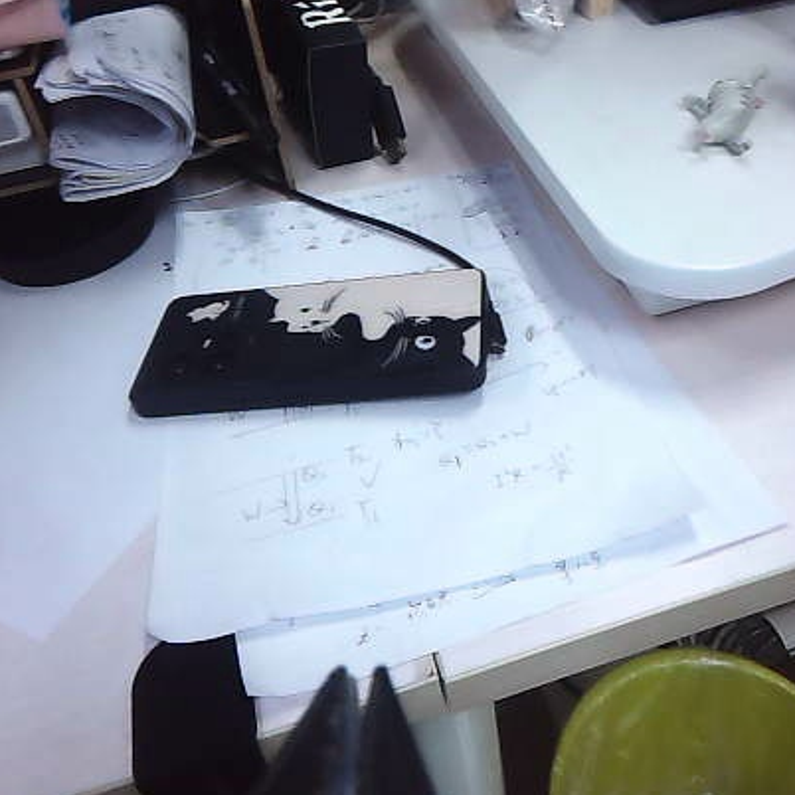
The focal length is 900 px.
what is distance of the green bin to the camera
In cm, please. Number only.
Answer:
82.6
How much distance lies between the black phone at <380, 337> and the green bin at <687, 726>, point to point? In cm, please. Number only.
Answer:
59.5
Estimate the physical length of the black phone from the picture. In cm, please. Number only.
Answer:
16.9
